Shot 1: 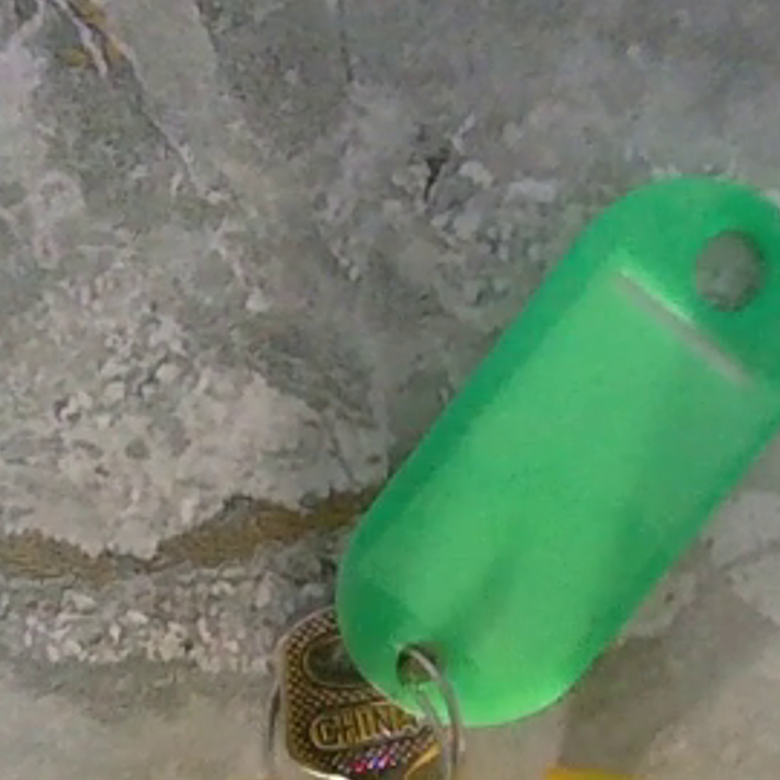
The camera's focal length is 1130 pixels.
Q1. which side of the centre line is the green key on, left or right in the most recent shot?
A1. right

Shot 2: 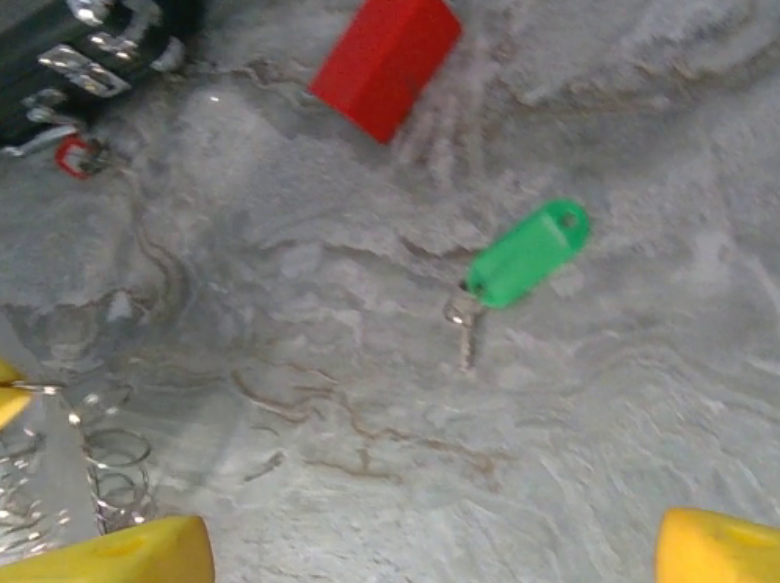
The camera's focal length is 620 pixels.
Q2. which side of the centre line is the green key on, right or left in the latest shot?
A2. right

